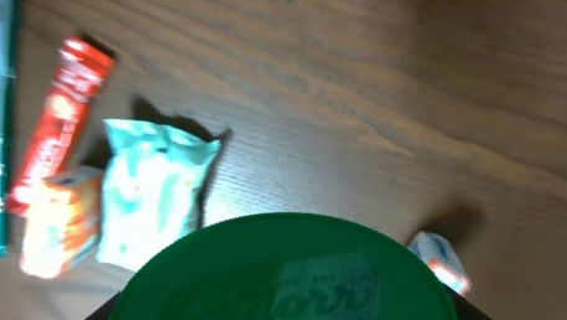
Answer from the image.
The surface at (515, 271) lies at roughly 29.1 cm from the camera.
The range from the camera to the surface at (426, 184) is 28.4 cm.
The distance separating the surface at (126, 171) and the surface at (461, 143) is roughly 23.4 cm.
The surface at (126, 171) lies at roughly 28.7 cm from the camera.
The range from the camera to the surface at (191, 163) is 27.6 cm.
